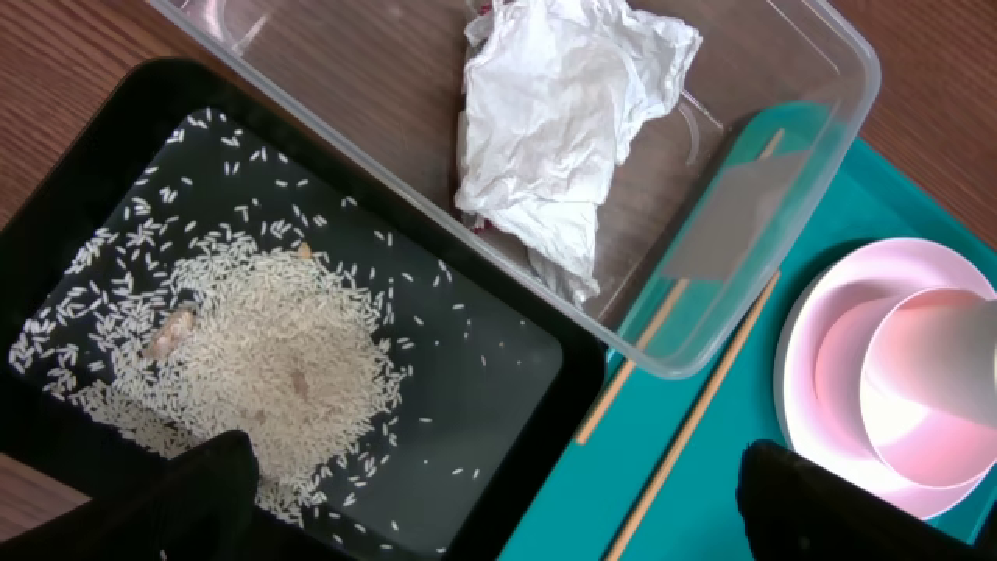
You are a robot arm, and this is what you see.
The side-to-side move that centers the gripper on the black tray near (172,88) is 6 inches left.
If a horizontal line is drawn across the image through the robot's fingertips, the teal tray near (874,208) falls above it.
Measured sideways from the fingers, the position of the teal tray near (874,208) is 10 inches right.
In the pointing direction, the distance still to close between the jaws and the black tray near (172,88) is 8 inches.
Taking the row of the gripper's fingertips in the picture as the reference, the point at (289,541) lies below it.
